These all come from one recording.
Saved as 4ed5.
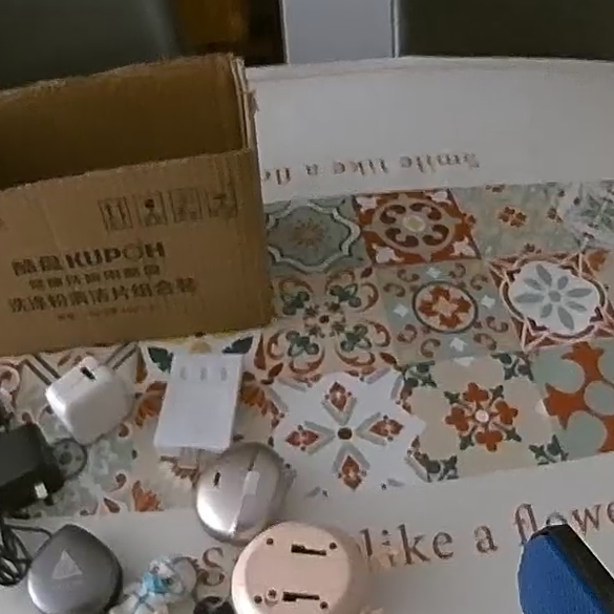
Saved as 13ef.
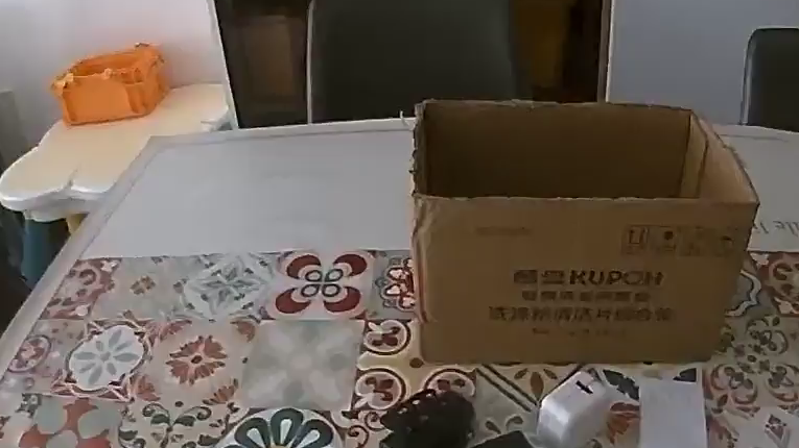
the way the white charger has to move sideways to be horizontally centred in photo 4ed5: right.
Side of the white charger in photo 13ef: right.
